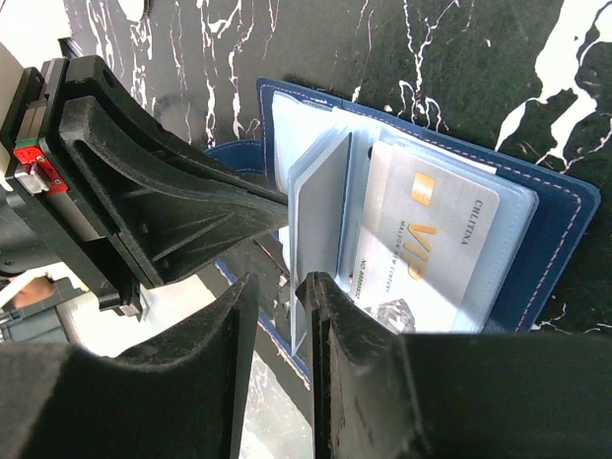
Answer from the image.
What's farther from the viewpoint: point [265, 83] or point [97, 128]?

point [265, 83]

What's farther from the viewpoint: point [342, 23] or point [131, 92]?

point [131, 92]

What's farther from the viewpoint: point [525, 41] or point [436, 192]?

point [436, 192]

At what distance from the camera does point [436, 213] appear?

5.5 inches

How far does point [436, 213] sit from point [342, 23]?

3.4 inches

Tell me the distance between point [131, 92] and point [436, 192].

14.3 inches

